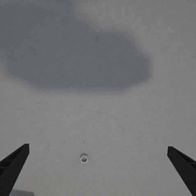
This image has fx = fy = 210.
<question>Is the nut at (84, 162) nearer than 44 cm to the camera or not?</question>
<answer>yes</answer>
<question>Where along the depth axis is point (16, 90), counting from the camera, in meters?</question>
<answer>about 0.292 m</answer>
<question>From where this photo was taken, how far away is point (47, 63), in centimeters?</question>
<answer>about 30.2 cm</answer>
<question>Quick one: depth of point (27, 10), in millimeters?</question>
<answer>about 316 mm</answer>
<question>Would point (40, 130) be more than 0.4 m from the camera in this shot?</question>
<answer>no</answer>
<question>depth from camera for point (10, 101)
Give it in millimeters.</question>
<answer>about 289 mm</answer>
